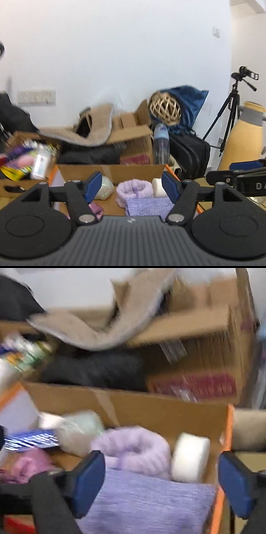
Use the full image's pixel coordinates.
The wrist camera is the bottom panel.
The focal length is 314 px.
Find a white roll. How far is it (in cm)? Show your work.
Pixel: (190, 456)
Edge pixels: (185, 482), (194, 435)
Size in pixels = sqrt((194 - 185)**2 + (482 - 435)**2) = 48 px
Real size ~ 5.6 cm
Distance = focal length * real size / size in pixels = 314 * 5.6 / 48 = 36.6 cm
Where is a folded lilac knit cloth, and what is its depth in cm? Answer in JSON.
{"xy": [149, 509], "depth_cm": 29.7}
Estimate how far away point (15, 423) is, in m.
0.439
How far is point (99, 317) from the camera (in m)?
0.903
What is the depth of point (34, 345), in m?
0.643
